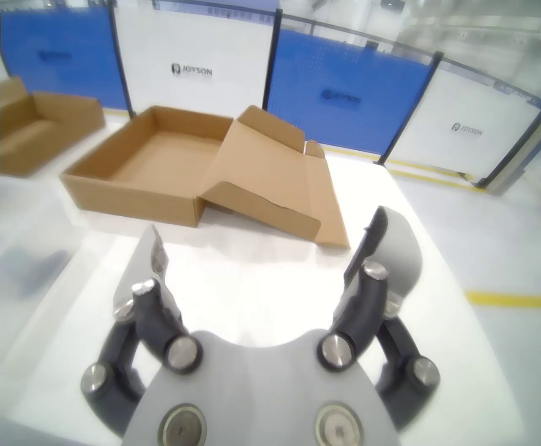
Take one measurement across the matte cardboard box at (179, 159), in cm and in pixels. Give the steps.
Physical size ≈ 48.8 cm
Opposite edges: (96, 148), (330, 181)
Size in the image = √((330 - 96)² + (181 - 148)²) = 236 px
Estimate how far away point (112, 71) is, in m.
2.015
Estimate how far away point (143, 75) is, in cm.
202.0
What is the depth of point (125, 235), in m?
0.308
